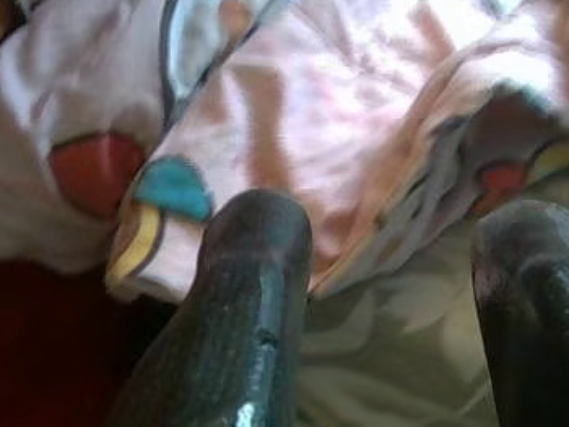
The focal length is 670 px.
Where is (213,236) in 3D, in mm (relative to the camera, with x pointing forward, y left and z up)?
(91, 10, -3)

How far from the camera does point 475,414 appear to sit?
1.261 ft

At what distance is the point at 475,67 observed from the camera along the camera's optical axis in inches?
13.46

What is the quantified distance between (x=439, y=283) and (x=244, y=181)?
12.7 centimetres

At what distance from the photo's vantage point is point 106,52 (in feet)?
1.361

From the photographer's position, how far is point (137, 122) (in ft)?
1.360

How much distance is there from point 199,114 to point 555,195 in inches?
8.54

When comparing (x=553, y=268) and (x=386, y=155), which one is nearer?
(x=553, y=268)

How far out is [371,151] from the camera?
39.6 cm

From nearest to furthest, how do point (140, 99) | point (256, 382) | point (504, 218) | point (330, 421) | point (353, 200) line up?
point (256, 382) < point (504, 218) < point (353, 200) < point (140, 99) < point (330, 421)

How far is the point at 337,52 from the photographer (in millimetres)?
457

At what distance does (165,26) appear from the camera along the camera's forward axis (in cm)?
43.2

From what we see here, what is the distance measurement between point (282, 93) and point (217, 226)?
32.9cm

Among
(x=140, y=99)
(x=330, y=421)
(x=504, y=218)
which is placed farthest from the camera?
(x=330, y=421)

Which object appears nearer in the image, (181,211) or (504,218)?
(504,218)

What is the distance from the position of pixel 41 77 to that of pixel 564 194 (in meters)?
0.321

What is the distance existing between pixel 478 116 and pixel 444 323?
4.73 inches

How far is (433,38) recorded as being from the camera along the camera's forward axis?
1.585ft

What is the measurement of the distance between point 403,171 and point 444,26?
0.208m

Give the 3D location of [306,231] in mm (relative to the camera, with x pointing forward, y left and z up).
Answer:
(100, -3, -3)

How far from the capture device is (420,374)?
1.272ft

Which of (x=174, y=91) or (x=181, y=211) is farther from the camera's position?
(x=174, y=91)

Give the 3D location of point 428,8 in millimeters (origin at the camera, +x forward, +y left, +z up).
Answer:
(506, -113, 161)
